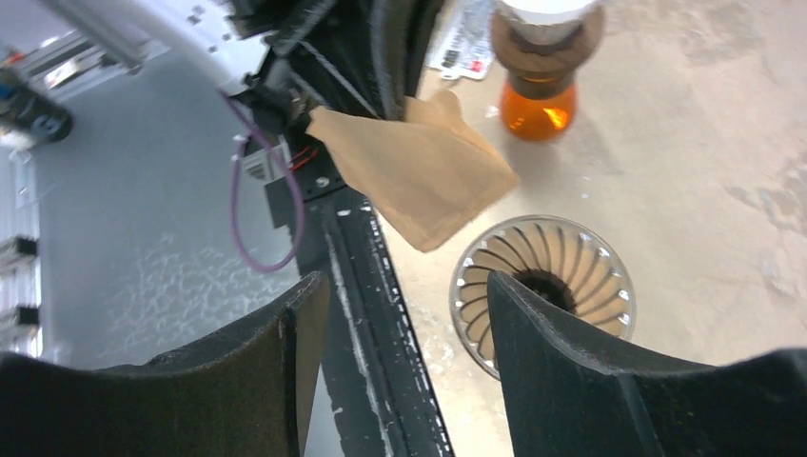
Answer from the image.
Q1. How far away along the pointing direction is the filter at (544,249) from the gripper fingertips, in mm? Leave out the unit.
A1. 89

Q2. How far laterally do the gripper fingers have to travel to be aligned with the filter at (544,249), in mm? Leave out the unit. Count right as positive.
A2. 94

